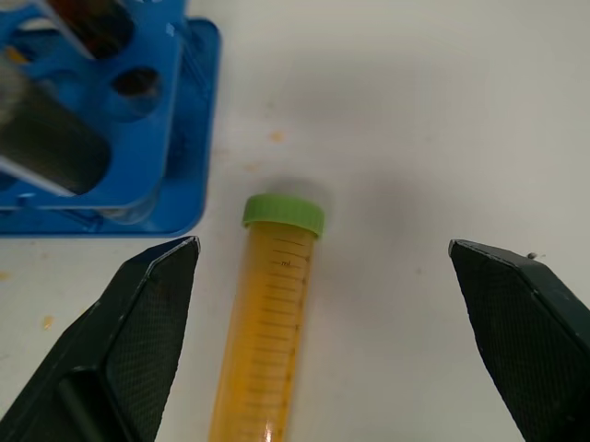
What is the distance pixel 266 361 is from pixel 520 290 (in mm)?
96

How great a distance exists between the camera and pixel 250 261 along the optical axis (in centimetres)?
15.0

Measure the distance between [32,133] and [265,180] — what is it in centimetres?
9.7

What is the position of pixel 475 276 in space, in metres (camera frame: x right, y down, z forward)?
(0.044, 0.013, 0.088)

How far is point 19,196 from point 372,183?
148mm

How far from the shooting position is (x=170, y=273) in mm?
79

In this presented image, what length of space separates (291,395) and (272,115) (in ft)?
0.439

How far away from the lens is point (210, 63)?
7.76 inches

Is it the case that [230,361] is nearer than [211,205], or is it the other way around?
[230,361]

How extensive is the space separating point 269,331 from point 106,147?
3.75 inches

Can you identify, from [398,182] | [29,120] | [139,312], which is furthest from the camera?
[398,182]

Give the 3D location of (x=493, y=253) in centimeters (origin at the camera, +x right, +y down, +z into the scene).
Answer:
(4.6, 0.7, 8.2)

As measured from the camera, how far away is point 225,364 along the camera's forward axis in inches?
5.65

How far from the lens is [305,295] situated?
0.489ft

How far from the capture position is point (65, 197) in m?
0.137

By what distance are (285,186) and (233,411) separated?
3.91 inches

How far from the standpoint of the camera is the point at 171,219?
17.3 centimetres

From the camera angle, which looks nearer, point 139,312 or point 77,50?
point 139,312

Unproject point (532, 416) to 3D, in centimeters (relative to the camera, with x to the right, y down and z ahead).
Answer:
(4.5, 3.6, 6.7)

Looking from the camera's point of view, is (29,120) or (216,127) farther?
(216,127)

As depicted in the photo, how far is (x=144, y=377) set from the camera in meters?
0.065

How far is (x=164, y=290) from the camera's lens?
75 millimetres

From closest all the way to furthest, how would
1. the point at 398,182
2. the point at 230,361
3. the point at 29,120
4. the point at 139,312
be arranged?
the point at 139,312
the point at 29,120
the point at 230,361
the point at 398,182
